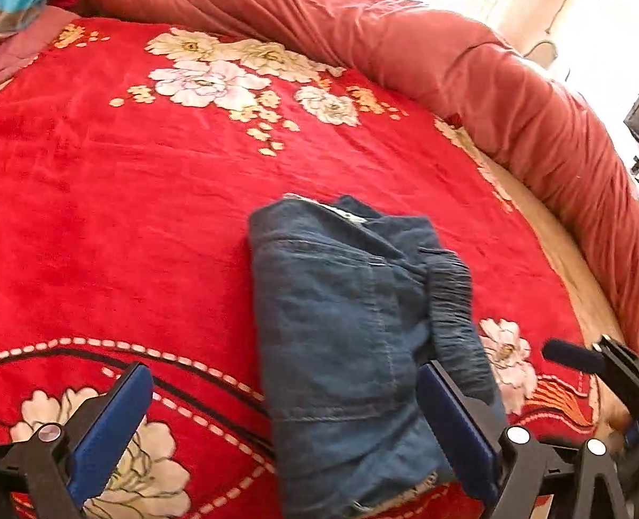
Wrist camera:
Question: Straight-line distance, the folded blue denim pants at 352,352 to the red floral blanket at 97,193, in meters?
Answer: around 0.215 m

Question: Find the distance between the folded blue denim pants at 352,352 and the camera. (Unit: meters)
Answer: around 0.160 m

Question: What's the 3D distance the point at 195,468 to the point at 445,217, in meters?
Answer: around 0.378 m

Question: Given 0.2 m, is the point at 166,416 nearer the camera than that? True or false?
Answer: true

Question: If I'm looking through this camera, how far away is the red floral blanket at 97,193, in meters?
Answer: around 0.205 m

